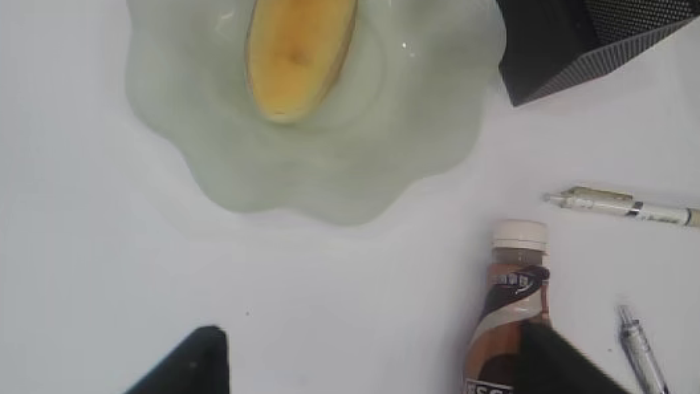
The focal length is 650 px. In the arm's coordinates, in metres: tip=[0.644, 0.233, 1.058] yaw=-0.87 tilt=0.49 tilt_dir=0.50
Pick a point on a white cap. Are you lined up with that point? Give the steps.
White cap: at (513, 234)
Going straight down, the gripper lands at: (314, 301)
Offset right in the picture ≈ 0.116 m
Offset up in the picture ≈ 0.042 m
Picture right, in the arm's axes = (cos(yaw), sin(yaw)) = (cos(-0.87), sin(-0.87)) = (0.645, -0.764)
Picture up, in the arm's axes = (-sin(yaw), cos(yaw)) = (0.764, 0.645)
Move = offset right × picture right + offset up × picture up = 0.116 × (0.645, -0.764) + 0.042 × (0.764, 0.645) = (0.107, -0.062) m
Goal = tip + move = (0.644, 0.233) + (0.107, -0.062) = (0.751, 0.171) m
Length of the move = √(0.107² + (-0.062)²) = 0.124 m
Lined up (within 0.02 m)? 0.124 ≥ 0.02, so no
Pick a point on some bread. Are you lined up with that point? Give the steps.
Bread: at (304, 12)
Going straight down, the gripper lands at: (314, 301)
Offset right in the picture ≈ -0.011 m
Offset up in the picture ≈ 0.161 m
Picture right, in the arm's axes = (cos(yaw), sin(yaw)) = (cos(-0.87), sin(-0.87)) = (0.645, -0.764)
Picture up, in the arm's axes = (-sin(yaw), cos(yaw)) = (0.764, 0.645)
Move = offset right × picture right + offset up × picture up = -0.011 × (0.645, -0.764) + 0.161 × (0.764, 0.645) = (0.116, 0.112) m
Goal = tip + move = (0.644, 0.233) + (0.116, 0.112) = (0.760, 0.345) m
Length of the move = √(0.116² + 0.112²) = 0.161 m
Lined up (within 0.02 m)? 0.161 ≥ 0.02, so no
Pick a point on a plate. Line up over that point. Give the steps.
Plate: at (395, 122)
Going straight down, the gripper lands at: (314, 301)
Offset right in the picture ≈ 0.050 m
Offset up in the picture ≈ 0.115 m
Picture right, in the arm's axes = (cos(yaw), sin(yaw)) = (cos(-0.87), sin(-0.87)) = (0.645, -0.764)
Picture up, in the arm's axes = (-sin(yaw), cos(yaw)) = (0.764, 0.645)
Move = offset right × picture right + offset up × picture up = 0.050 × (0.645, -0.764) + 0.115 × (0.764, 0.645) = (0.120, 0.036) m
Goal = tip + move = (0.644, 0.233) + (0.120, 0.036) = (0.764, 0.269) m
Length of the move = √(0.120² + 0.036²) = 0.125 m
Lined up before moving (within 0.02 m)? 0.125 ≥ 0.02, so no
